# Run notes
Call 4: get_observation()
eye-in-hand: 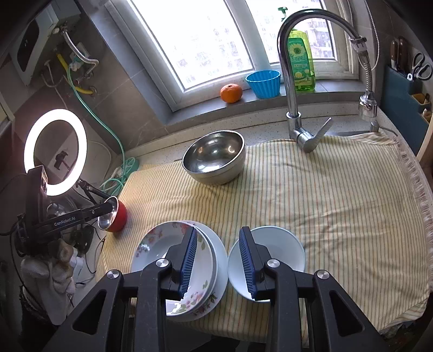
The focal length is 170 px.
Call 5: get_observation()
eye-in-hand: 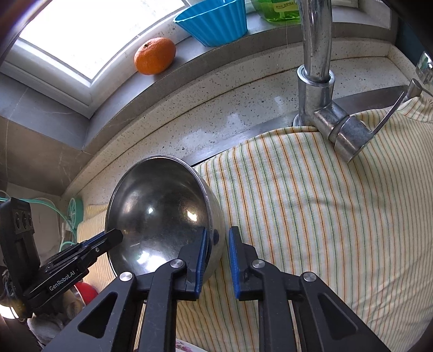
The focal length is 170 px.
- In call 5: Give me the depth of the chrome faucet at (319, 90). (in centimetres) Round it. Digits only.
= 11
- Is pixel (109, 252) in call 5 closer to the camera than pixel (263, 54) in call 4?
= yes
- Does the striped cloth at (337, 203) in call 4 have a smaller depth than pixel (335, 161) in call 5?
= no
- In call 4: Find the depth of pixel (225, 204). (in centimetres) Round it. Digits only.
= 35
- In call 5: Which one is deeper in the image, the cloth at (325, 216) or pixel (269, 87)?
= pixel (269, 87)
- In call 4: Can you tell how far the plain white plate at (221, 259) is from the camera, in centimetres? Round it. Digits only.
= 26
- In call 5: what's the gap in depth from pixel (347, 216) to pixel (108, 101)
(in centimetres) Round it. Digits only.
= 17
